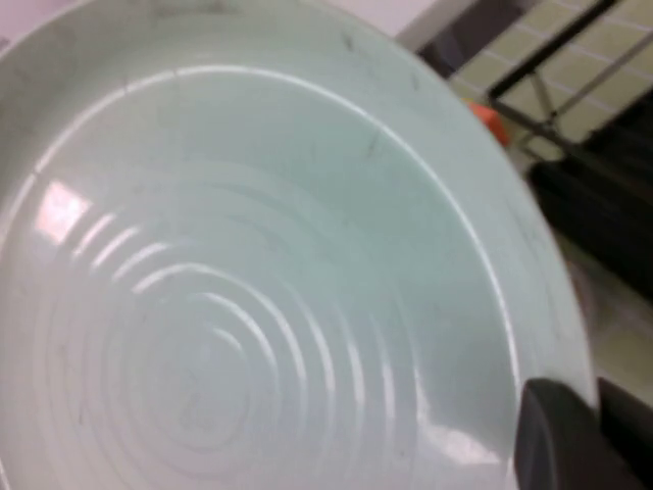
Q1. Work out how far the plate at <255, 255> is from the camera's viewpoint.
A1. 0.172 meters from the camera.

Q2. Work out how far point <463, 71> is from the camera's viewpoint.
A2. About 0.640 meters.

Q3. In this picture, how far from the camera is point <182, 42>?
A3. Its depth is about 0.168 meters.

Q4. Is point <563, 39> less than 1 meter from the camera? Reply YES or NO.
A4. YES

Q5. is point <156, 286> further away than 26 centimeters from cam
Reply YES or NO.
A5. NO

